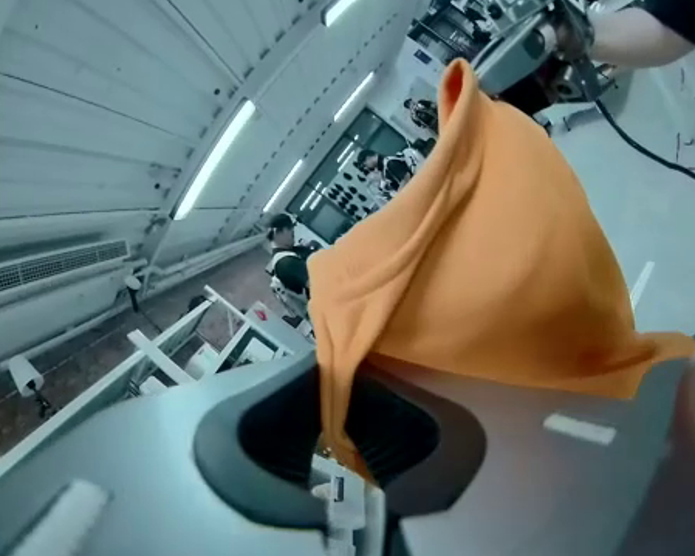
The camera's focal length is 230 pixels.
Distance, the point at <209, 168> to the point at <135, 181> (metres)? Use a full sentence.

The segment joining the point at <209, 168> and the point at <135, 181> has a length of 0.65 m.

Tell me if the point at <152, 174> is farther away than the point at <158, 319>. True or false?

False

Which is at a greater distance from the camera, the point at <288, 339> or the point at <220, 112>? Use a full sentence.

Between the point at <288, 339> and the point at <220, 112>, the greater distance from the camera belongs to the point at <288, 339>.

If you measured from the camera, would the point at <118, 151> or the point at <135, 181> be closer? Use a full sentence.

Of the point at <118, 151> and the point at <135, 181>, the camera is closer to the point at <118, 151>.

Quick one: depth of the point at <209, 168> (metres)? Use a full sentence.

The point at <209, 168> lies at roughly 1.59 m from the camera.

